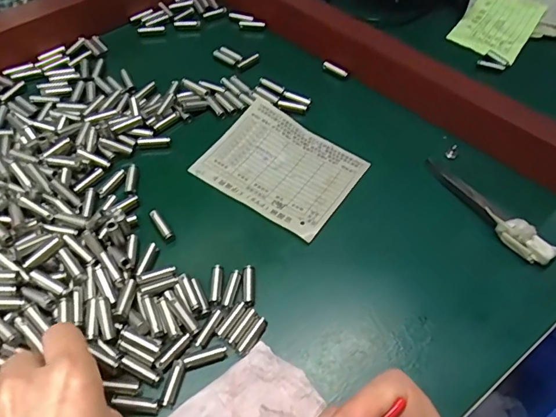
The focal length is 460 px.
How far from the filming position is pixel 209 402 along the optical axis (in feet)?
0.826

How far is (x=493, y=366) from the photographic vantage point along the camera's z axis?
10.55 inches

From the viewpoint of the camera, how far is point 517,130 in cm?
33.1

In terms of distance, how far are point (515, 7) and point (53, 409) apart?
0.510 meters

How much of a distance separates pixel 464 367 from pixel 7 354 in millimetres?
258

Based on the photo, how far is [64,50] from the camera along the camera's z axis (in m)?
0.411

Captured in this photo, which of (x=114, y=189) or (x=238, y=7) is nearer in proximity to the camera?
(x=114, y=189)

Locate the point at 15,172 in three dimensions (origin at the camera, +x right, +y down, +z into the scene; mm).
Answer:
(-179, -24, 315)

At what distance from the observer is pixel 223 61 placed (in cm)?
41.3

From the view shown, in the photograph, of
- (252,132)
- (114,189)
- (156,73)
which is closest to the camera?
(114,189)

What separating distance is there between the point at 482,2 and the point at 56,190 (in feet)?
1.431

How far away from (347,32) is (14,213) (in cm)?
28.8

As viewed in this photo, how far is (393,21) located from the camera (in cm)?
49.1

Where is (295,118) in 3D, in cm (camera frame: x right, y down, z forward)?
(1.5, -7.4, 38.4)

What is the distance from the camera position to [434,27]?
478mm

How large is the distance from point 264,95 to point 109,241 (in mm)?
175

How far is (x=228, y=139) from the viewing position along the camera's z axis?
0.363 metres

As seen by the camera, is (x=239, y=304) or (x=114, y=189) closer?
(x=239, y=304)

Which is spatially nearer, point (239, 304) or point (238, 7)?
point (239, 304)

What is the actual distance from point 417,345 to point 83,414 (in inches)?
7.30

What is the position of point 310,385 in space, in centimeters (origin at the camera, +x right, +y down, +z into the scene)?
(1.8, 9.8, 25.7)

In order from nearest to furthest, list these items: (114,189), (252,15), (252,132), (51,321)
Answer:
(51,321) → (114,189) → (252,132) → (252,15)

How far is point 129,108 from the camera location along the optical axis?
0.370 m
